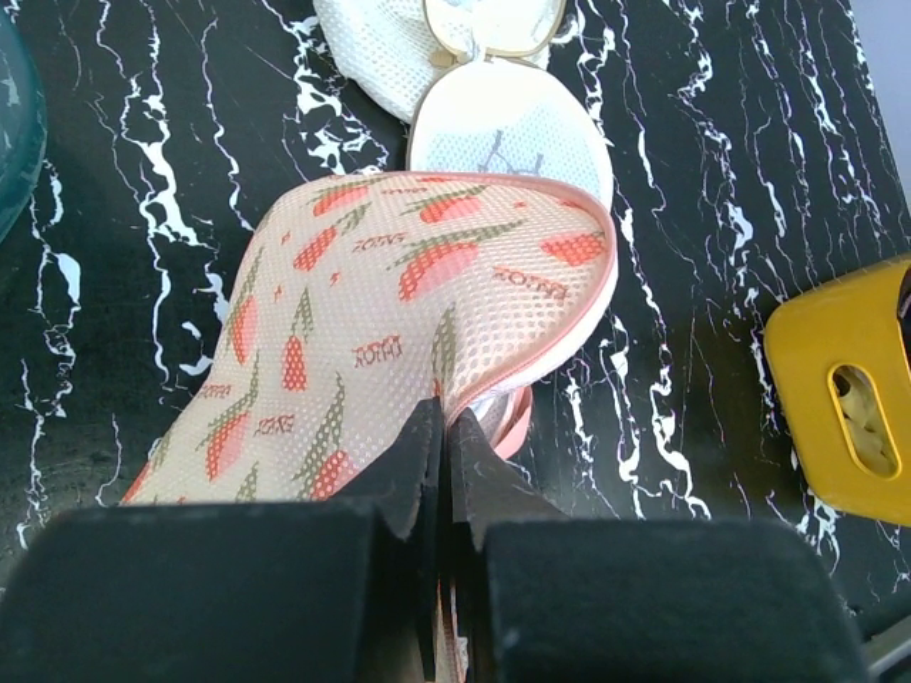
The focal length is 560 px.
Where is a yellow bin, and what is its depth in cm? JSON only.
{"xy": [836, 356], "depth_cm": 40.1}
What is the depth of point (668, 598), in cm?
3.4
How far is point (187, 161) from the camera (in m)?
0.316
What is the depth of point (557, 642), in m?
0.033
